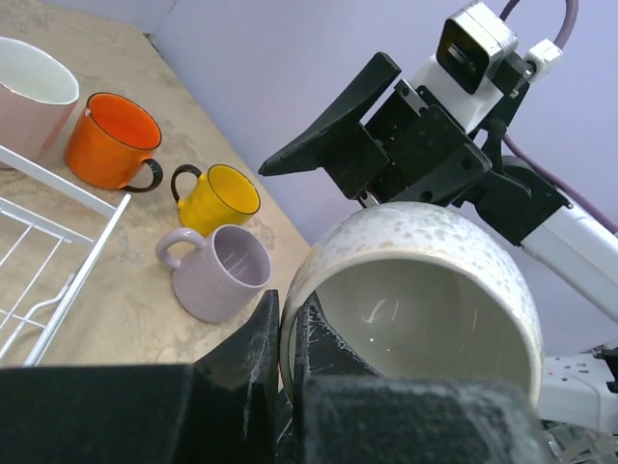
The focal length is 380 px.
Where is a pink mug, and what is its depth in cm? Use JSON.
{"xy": [219, 275], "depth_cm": 42.4}
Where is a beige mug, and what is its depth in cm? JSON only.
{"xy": [421, 292], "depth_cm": 16.1}
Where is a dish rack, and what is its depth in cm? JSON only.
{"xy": [14, 321], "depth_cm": 32.5}
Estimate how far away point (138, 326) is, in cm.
40.3
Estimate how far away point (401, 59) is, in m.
0.634
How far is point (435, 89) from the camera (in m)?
0.268
